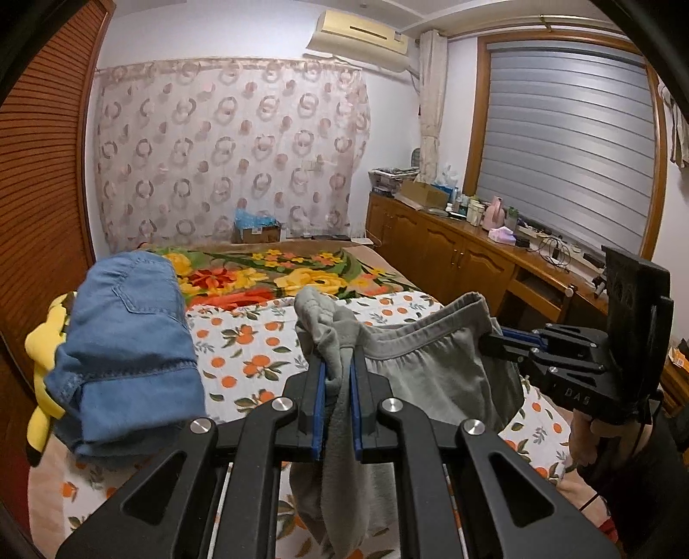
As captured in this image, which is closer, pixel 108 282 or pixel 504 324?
pixel 108 282

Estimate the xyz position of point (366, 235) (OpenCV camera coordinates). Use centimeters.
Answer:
(27.2, -50.9, 250.4)

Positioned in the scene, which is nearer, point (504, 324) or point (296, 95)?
point (504, 324)

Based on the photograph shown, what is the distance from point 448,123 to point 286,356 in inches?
91.38

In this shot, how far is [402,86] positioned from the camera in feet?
6.26

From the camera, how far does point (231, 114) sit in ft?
5.16

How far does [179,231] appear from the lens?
182.4 centimetres

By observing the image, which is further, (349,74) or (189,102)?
(349,74)

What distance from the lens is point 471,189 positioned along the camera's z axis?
71.75 inches

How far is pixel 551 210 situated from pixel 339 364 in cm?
190.9

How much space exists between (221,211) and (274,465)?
2.16 metres

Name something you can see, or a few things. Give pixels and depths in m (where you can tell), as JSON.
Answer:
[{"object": "cluttered wooden cabinet", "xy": [452, 253], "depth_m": 1.575}, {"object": "yellow plush toy", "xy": [41, 344]}, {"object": "floral blanket", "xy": [275, 271], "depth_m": 1.229}, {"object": "grey pants", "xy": [435, 365], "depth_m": 0.161}]

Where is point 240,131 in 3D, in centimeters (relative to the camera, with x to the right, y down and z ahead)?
(-74.0, -119.6, 167.3)

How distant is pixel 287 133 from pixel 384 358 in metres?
2.13

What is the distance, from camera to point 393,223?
2.10m

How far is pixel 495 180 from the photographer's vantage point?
5.389 ft

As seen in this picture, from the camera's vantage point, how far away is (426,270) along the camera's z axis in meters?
1.80

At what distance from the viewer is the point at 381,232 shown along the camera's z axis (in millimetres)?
2267
